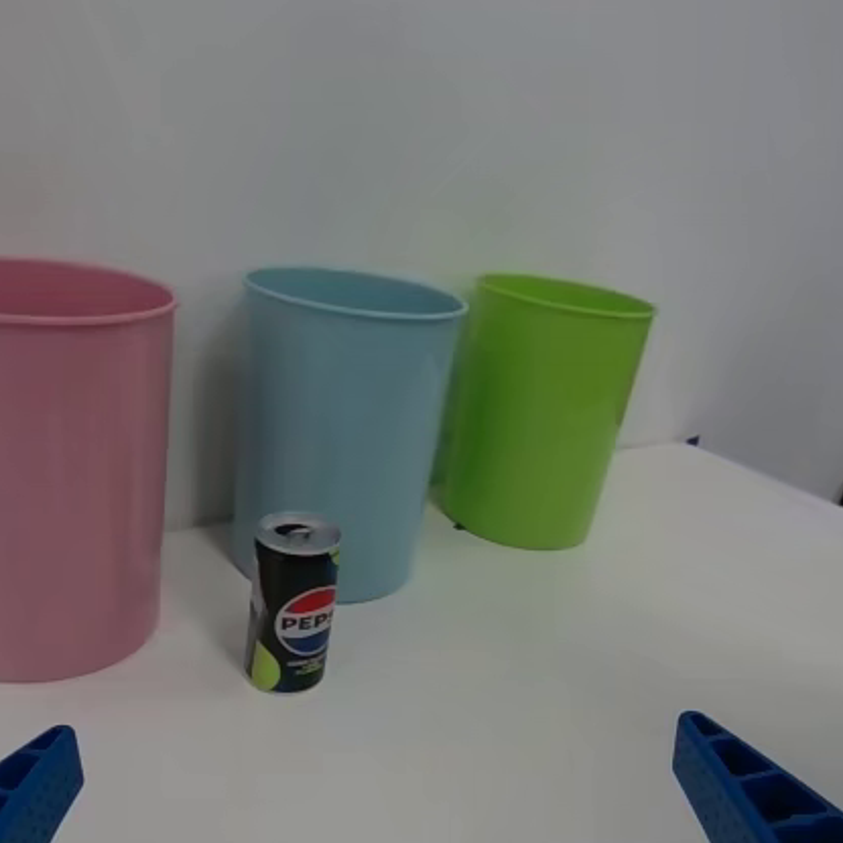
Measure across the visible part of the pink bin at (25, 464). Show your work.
True size ≈ 26.5 cm
Edge pixels: (37, 261), (37, 681)
Apparent size = 681 - 261 = 420 px
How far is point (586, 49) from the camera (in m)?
0.706
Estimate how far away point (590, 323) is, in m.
0.643
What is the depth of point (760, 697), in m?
0.549
